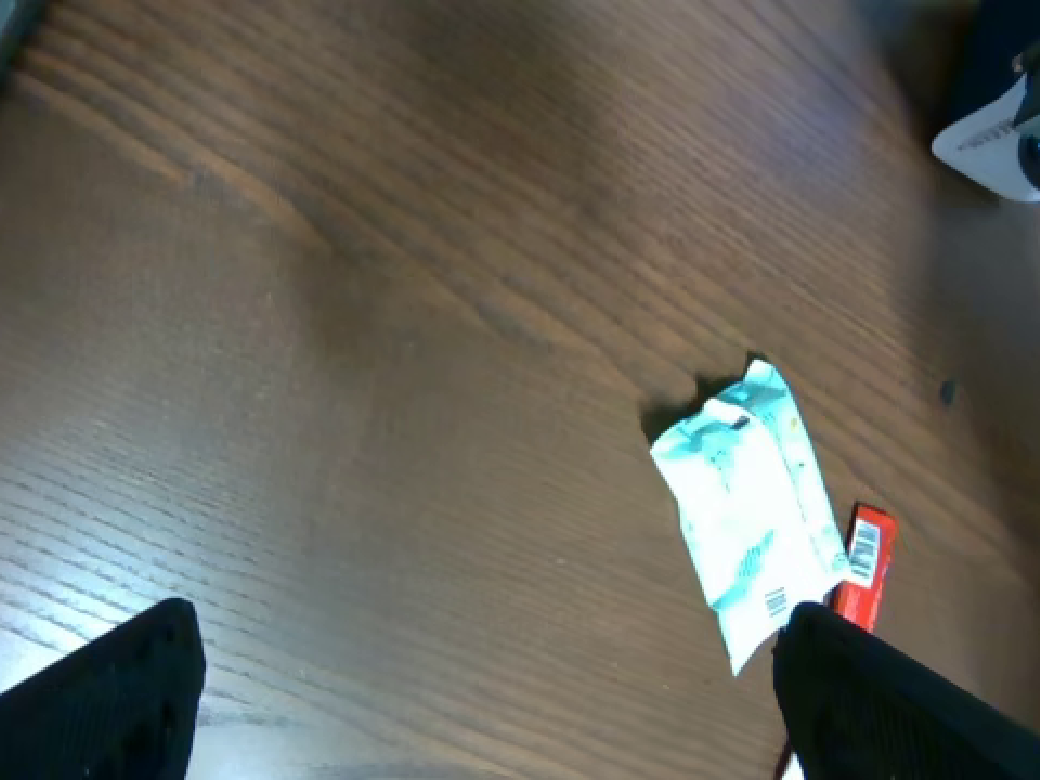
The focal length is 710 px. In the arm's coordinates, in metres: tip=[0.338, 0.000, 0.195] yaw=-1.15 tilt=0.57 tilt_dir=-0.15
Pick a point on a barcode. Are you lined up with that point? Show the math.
Barcode: pixel (865, 531)
Spot straight below the gripper: (314, 480)
Offset right in the picture ≈ 0.289 m
Offset up in the picture ≈ -0.034 m
Picture right, in the arm's axes = (cos(yaw), sin(yaw)) = (cos(-1.15), sin(-1.15)) = (0.408, -0.913)
Picture up, in the arm's axes = (-sin(yaw), cos(yaw)) = (0.913, 0.408)
Move = offset right × picture right + offset up × picture up = 0.289 × (0.408, -0.913) + (-0.034) × (0.913, 0.408) = (0.087, -0.278) m
New position = tip + move = (0.338, 0.000) + (0.087, -0.278) = (0.425, -0.278) m
Length of the move = √(0.087² + (-0.278)²) = 0.291 m
Lined up (within 0.02 m)? 0.291 ≥ 0.02, so no
